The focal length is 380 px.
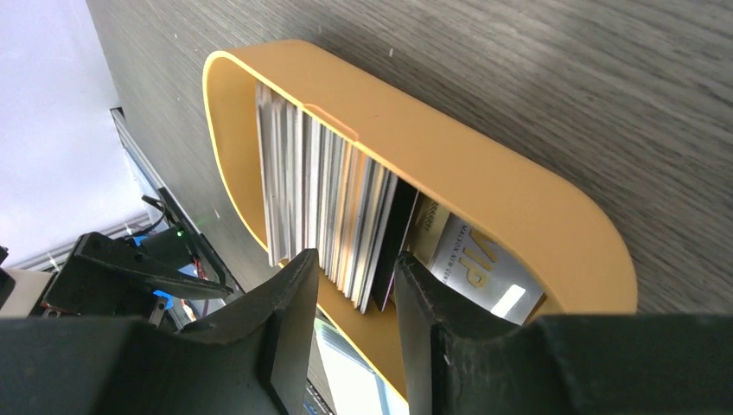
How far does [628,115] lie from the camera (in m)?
0.090

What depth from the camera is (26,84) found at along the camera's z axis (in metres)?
0.552

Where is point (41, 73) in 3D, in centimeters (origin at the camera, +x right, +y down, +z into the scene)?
(-48.0, -20.9, 55.5)

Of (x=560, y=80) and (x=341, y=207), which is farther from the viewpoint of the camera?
(x=341, y=207)

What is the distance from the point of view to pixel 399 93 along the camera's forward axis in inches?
5.22

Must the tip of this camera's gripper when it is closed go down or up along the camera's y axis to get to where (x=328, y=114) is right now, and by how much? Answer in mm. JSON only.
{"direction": "up", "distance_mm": 48}

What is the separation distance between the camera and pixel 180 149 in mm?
420

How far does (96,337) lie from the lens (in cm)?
3.3

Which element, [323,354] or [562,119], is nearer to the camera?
[562,119]

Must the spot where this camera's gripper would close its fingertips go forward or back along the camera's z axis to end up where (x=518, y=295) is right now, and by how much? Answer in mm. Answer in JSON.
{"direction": "back", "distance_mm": 23}

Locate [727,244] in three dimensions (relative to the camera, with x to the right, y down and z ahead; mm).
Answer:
(85, 7, 86)

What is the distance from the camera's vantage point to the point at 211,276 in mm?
543

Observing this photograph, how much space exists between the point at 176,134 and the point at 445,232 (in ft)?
1.206

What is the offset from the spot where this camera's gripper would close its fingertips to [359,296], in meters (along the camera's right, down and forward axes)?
(0.002, 0.020, 0.019)

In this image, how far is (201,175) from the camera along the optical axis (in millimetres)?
400

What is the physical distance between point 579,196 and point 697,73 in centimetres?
3.6

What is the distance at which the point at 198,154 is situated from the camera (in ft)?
1.229

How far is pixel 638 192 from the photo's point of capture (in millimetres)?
95

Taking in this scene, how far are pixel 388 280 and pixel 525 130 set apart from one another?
8.4 centimetres

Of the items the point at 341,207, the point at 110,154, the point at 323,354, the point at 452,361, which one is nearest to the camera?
the point at 452,361

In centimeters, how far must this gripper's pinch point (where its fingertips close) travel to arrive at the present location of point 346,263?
1.6

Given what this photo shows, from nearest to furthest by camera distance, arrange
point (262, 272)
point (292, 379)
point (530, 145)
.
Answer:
point (292, 379)
point (530, 145)
point (262, 272)

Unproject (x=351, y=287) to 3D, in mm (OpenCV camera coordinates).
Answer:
(-5, 34, 171)

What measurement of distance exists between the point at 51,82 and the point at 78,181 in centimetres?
20.1

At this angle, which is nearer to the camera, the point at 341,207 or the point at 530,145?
the point at 530,145

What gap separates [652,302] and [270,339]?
10.4 cm

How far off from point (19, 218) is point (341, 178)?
31.57 inches
